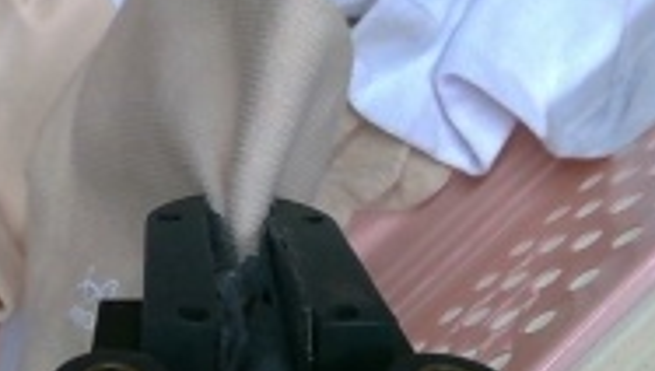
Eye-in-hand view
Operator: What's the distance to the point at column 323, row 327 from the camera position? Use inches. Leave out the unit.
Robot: 3.1
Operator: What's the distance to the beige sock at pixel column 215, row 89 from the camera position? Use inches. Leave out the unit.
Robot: 4.6
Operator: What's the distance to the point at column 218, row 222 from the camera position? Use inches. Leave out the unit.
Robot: 4.2
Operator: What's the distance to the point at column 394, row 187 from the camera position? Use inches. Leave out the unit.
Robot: 9.6
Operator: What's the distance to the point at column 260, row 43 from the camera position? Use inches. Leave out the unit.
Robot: 4.5
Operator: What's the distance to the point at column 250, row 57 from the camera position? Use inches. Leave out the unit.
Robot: 4.5
